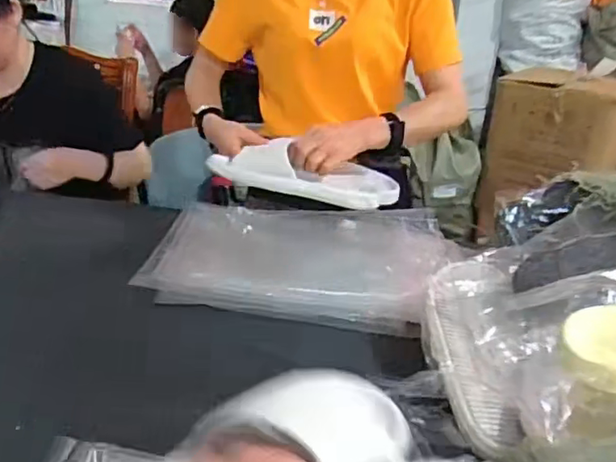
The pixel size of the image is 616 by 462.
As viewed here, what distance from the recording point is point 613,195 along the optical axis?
0.81 metres

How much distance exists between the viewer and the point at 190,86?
116.2 centimetres

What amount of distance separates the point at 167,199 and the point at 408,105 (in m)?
0.89

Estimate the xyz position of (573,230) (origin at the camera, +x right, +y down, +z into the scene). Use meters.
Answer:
(0.355, 0.000, 0.796)

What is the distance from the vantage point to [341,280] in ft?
2.96

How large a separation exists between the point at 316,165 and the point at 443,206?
3.886 ft

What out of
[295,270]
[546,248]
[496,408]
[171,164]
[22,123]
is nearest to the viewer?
[496,408]

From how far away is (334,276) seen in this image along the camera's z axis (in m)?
0.91

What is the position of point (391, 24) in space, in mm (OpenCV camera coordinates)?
(138, -342, 980)

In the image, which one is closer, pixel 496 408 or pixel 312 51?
pixel 496 408

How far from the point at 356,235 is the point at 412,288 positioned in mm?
187

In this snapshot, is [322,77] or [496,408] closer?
[496,408]

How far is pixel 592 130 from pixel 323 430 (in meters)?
1.62

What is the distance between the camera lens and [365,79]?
987mm

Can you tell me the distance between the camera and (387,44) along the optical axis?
98.5 centimetres

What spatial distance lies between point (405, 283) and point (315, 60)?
394 mm

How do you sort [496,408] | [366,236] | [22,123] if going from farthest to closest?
1. [22,123]
2. [366,236]
3. [496,408]

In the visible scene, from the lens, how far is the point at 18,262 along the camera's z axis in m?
0.92

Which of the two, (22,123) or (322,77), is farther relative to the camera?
(22,123)

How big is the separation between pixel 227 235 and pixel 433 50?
0.47 meters

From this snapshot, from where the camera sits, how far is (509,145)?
194.2 centimetres

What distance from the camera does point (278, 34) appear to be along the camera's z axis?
98.2 centimetres

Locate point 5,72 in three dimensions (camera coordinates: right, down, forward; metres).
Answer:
(-0.654, -0.343, 1.255)
